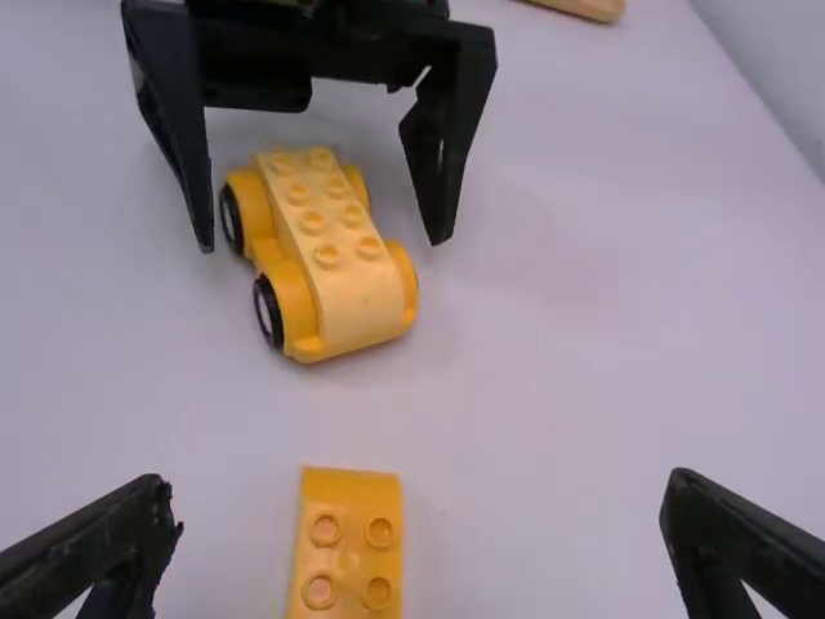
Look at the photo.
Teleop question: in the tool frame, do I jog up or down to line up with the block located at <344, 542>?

Down.

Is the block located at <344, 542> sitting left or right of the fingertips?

Left.

